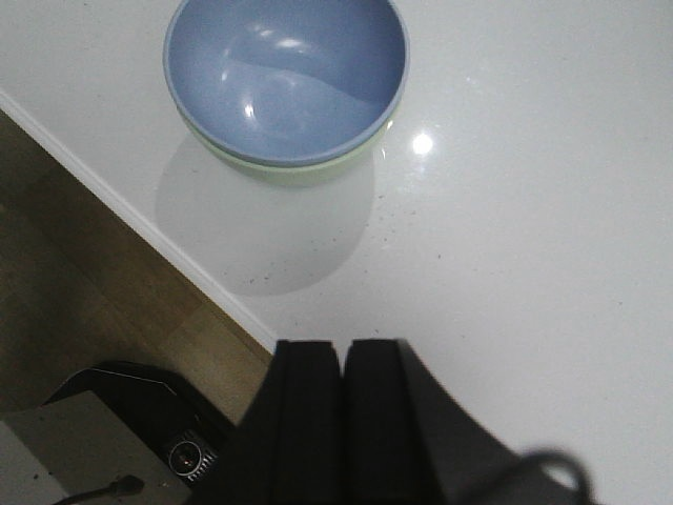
<question>depth of the spot at pixel column 62, row 282
Roughly is fine.</question>
<answer>1070 millimetres.</answer>
<question>depth of the spot at pixel column 359, row 19
Roughly is fine.</question>
<answer>324 millimetres.</answer>
<question>depth of the spot at pixel column 620, row 19
Roughly is fine.</question>
<answer>395 millimetres.</answer>
<question>depth of the spot at pixel column 34, row 237
Roughly is fine.</question>
<answer>1106 millimetres.</answer>
<question>depth of the spot at pixel column 239, row 399
Roughly is fine.</question>
<answer>989 millimetres.</answer>
<question>depth of the spot at pixel column 309, row 275
Roughly is fine.</question>
<answer>317 millimetres.</answer>
<question>Please report the distance between the lens and the spot at pixel column 323, row 423. Roughly is fine.</question>
<answer>87 millimetres.</answer>
